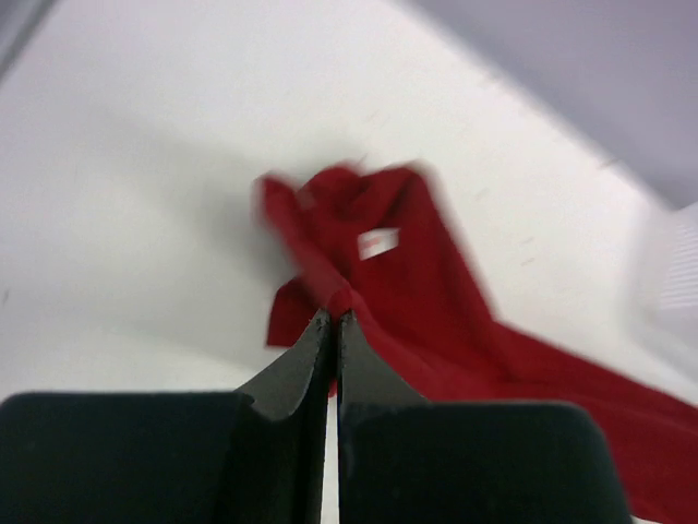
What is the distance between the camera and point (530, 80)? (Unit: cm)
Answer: I'd estimate 56.4 cm.
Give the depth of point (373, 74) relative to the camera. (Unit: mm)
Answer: About 523 mm.
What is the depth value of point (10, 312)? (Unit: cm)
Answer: 35.3 cm or so.
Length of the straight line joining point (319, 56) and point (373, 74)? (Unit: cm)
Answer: Around 7.1 cm.
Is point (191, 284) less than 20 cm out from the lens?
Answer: No.
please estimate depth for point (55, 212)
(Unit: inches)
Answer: 14.7 in or so.
